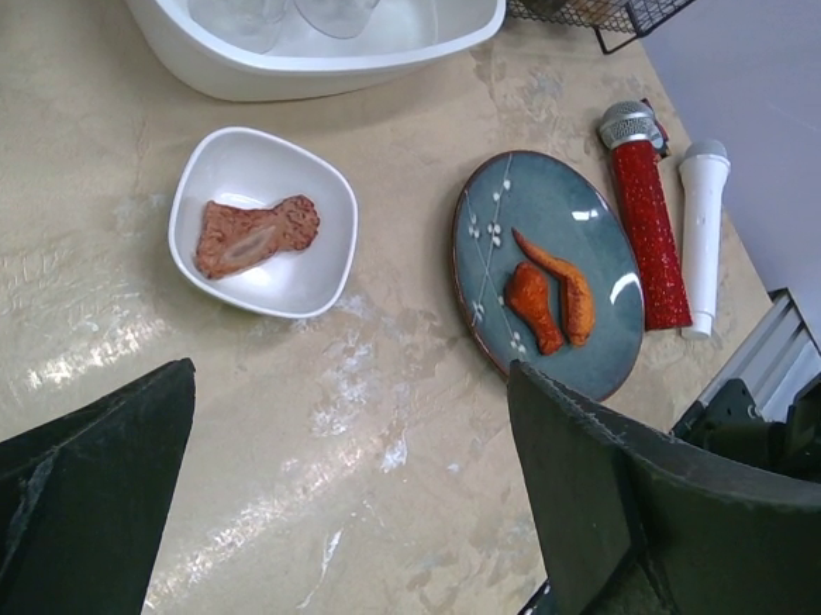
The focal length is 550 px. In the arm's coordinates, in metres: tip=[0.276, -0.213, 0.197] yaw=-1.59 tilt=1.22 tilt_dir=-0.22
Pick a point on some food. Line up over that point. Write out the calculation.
Food: pixel (255, 232)
Going straight down, the gripper lands at: (203, 422)
Offset right in the picture: about 0.015 m
Offset up in the picture: about 0.107 m
Picture right, in the arm's axes = (cos(yaw), sin(yaw)) = (cos(-1.59), sin(-1.59)) = (-0.019, -1.000)
Picture up, in the arm's axes = (-sin(yaw), cos(yaw)) = (1.000, -0.019)
Move = offset right * picture right + offset up * picture up = 0.015 * (-0.019, -1.000) + 0.107 * (1.000, -0.019) = (0.107, -0.017) m
New position = tip + move = (0.276, -0.213) + (0.107, -0.017) = (0.383, -0.230) m
Distance to move = sqrt(0.107^2 + (-0.017)^2) = 0.108 m
Lined up to begin with (within 0.02 m)? 0.108 >= 0.02, so no
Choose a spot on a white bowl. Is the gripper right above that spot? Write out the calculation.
White bowl: pixel (318, 275)
Going straight down, the gripper lands at: (203, 422)
Offset right in the picture: about 0.057 m
Offset up in the picture: about 0.089 m
Picture right, in the arm's axes = (cos(yaw), sin(yaw)) = (cos(-1.59), sin(-1.59)) = (-0.019, -1.000)
Picture up, in the arm's axes = (-sin(yaw), cos(yaw)) = (1.000, -0.019)
Move = offset right * picture right + offset up * picture up = 0.057 * (-0.019, -1.000) + 0.089 * (1.000, -0.019) = (0.088, -0.059) m
New position = tip + move = (0.276, -0.213) + (0.088, -0.059) = (0.364, -0.272) m
Distance to move = sqrt(0.088^2 + (-0.059)^2) = 0.106 m
Lined up (within 0.02 m)? 0.106 >= 0.02, so no
